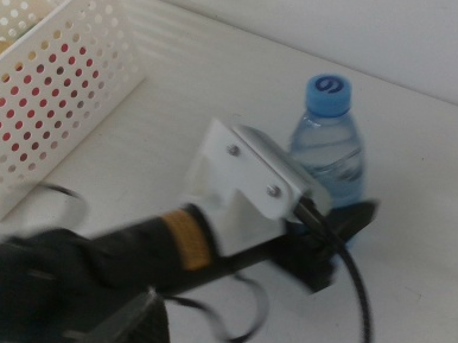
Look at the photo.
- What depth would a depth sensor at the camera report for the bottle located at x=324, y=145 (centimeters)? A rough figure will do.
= 36
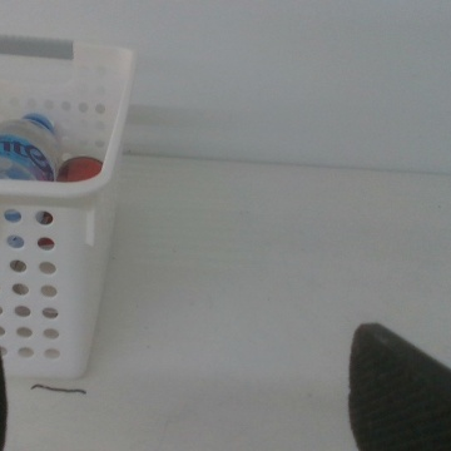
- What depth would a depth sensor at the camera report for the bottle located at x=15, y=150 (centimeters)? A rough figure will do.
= 38
